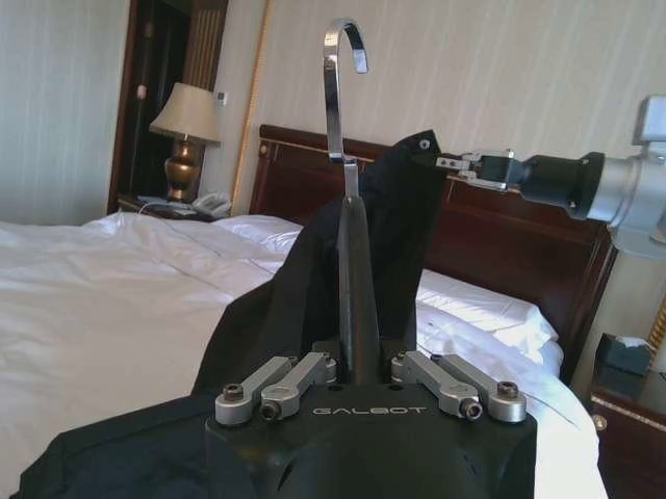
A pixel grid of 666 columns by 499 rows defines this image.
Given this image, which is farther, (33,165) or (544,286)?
(33,165)

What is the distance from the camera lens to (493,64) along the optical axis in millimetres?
1814

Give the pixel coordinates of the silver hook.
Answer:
(333, 87)

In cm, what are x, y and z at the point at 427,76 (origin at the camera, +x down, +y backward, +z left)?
(-86.7, -198.1, -44.5)

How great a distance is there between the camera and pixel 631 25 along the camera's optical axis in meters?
1.547

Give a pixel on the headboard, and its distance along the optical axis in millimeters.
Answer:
(500, 251), 1790 millimeters

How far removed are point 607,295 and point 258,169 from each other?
191.3 cm

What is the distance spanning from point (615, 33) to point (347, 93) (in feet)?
3.973

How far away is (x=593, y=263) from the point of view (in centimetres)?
158.9

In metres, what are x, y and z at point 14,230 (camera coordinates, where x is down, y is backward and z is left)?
(-0.083, -1.371, 1.087)

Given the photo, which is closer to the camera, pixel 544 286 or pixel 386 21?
pixel 544 286

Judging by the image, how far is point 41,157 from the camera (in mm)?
3144

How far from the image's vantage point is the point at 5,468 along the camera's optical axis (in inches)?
19.29

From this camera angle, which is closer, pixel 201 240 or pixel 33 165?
pixel 201 240

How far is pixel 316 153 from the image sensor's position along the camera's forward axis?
228.7 cm

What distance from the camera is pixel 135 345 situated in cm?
81.8

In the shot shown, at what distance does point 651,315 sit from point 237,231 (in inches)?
71.53

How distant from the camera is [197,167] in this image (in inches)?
106.35

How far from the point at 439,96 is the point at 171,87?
2631 mm
